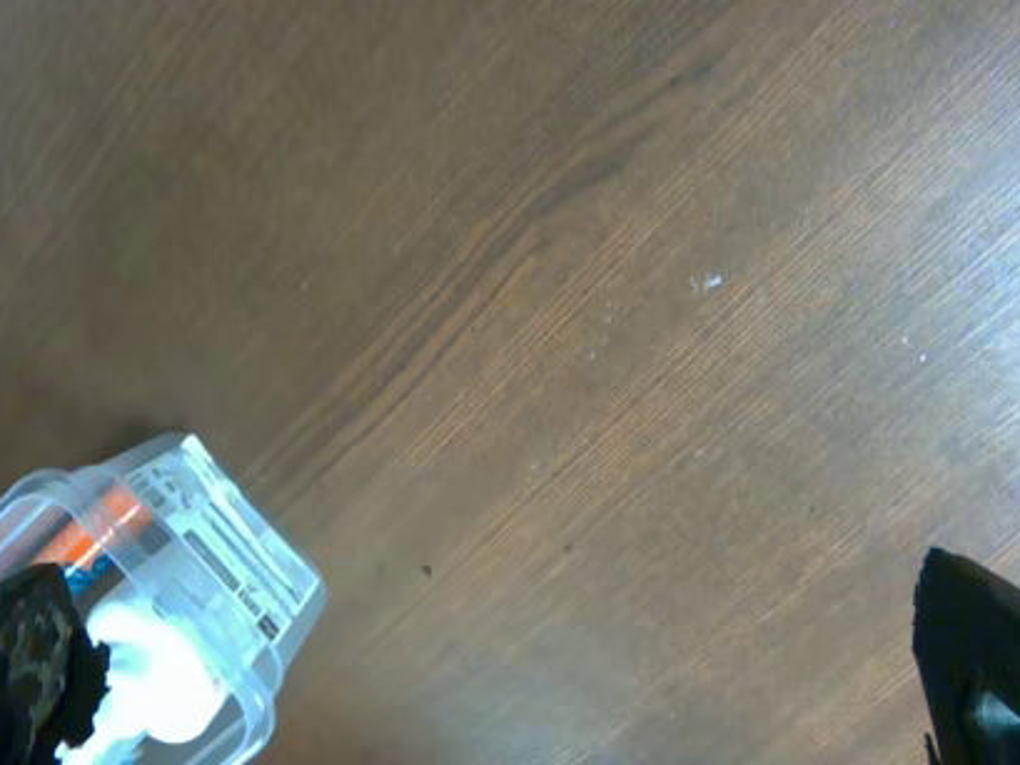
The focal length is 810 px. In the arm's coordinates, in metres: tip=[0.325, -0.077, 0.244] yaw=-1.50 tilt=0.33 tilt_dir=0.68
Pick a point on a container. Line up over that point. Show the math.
Container: at (168, 551)
Where the gripper would land: (582, 302)
Error right in the picture ≈ -0.158 m
Error up in the picture ≈ -0.097 m
Picture right, in the arm's axes = (cos(yaw), sin(yaw)) = (cos(-1.50), sin(-1.50)) = (0.071, -0.997)
Picture up, in the arm's axes = (-sin(yaw), cos(yaw)) = (0.997, 0.071)
Move = error right × picture right + error up × picture up = -0.158 × (0.071, -0.997) + (-0.097) × (0.997, 0.071) = (-0.108, 0.151) m
Target = tip + move = (0.325, -0.077) + (-0.108, 0.151) = (0.217, 0.074) m
Length of the move = √((-0.108)² + 0.151²) = 0.186 m
Lined up before moving (within 0.02 m)? 0.186 ≥ 0.02, so no
